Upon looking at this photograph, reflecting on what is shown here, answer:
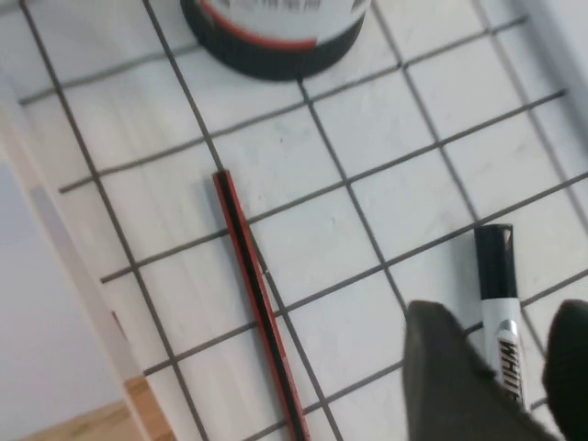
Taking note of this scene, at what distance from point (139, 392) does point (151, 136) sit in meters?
0.103

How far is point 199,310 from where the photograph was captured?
0.222 m

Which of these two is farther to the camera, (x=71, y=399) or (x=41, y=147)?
(x=41, y=147)

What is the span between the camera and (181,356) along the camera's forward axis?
21.8 centimetres

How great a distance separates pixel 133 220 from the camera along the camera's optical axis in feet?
0.738

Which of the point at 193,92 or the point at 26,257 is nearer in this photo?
the point at 26,257

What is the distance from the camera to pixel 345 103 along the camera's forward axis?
0.814ft

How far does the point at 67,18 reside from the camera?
0.770ft

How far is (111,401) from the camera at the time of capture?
16.8 centimetres

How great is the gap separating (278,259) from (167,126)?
7.3 centimetres

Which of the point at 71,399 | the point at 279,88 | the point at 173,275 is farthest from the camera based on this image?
the point at 279,88

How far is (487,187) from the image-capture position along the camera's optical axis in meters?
0.251

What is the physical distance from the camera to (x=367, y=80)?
25.2cm

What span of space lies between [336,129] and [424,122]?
0.041 m

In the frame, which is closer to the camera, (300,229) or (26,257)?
(26,257)

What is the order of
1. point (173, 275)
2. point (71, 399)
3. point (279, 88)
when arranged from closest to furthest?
1. point (71, 399)
2. point (173, 275)
3. point (279, 88)

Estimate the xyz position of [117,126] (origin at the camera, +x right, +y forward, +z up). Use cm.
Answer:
(-7.1, 23.1, 4.2)

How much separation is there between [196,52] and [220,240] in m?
0.082

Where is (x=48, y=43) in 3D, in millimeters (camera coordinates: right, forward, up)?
(-99, 232, 76)

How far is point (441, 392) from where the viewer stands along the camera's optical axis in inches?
3.28

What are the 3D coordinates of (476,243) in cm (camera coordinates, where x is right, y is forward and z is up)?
(8.2, 24.3, -0.7)

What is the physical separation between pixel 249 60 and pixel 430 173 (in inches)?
3.66

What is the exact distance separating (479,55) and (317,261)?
0.125m
